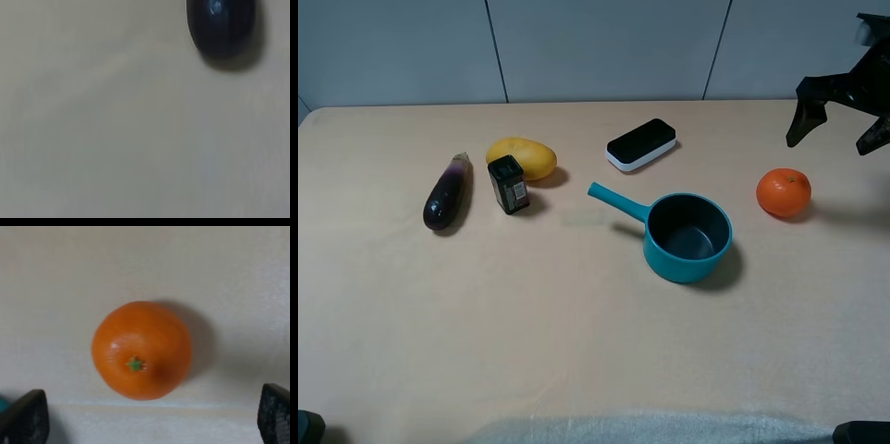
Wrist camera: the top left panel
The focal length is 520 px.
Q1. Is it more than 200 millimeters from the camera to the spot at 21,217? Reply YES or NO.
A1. YES

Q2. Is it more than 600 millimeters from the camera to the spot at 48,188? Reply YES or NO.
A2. NO

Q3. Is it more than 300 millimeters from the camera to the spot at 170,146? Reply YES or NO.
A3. YES

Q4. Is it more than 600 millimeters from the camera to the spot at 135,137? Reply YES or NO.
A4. NO

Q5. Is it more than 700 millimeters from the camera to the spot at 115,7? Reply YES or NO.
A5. NO

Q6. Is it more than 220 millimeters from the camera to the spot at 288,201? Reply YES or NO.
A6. YES

